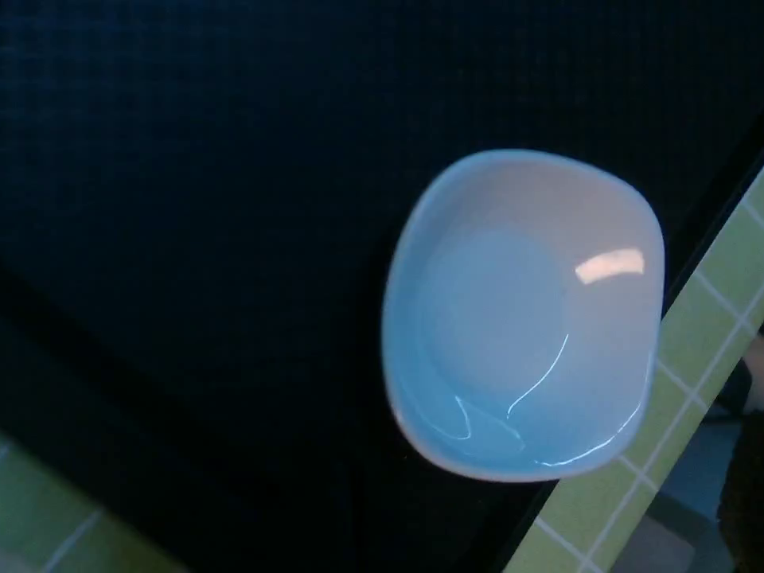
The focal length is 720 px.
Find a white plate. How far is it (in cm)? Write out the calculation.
Location: (522, 318)
Opposite edges: (502, 481), (540, 152)
Size in the image = sqrt((540 - 502)^2 + (481 - 152)^2) = 331 px
Actual size ≈ 13.3 cm
Distance = focal length * actual size / size in the image = 720 * 13.3 / 331 = 28.9 cm
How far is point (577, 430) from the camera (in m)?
0.29
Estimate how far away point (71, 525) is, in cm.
25.3
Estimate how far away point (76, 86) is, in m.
0.26
